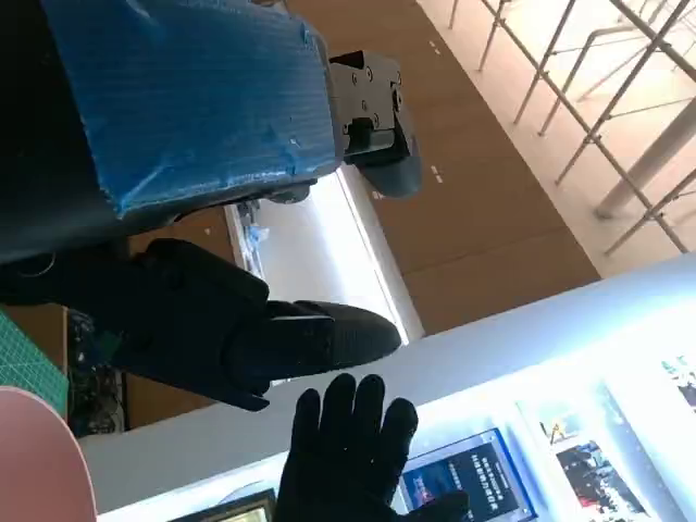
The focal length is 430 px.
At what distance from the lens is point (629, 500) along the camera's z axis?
3.201 ft

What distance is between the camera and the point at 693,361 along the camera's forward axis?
3.474 ft

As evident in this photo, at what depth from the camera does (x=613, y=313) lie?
3.273 feet

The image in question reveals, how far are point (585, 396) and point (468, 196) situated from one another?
3.861 ft

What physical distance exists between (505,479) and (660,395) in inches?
17.18

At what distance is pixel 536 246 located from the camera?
1898 millimetres

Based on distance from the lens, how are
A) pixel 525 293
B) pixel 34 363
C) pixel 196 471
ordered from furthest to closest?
pixel 525 293 → pixel 196 471 → pixel 34 363

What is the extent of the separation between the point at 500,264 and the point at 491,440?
3.272 ft

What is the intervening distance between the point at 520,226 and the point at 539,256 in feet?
0.550

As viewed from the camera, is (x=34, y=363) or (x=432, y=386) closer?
(x=34, y=363)

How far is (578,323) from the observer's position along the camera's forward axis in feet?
3.255

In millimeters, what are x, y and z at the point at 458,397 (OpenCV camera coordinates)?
(248, 296, 942)

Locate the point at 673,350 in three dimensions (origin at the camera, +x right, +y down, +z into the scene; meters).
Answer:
(0.840, 0.223, 1.084)

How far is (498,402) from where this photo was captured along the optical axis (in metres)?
1.054

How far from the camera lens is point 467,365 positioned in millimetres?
954

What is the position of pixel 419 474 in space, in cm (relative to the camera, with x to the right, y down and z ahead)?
(16.8, 48.8, 98.0)

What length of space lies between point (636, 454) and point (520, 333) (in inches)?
16.84

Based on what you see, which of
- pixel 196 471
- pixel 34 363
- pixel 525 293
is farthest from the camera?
pixel 525 293

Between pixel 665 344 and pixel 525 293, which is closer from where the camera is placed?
pixel 665 344

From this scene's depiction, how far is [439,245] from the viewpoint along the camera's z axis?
76.29 inches

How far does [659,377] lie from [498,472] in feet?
1.539

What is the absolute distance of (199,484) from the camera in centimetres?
86.7

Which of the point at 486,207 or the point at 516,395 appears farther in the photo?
the point at 486,207
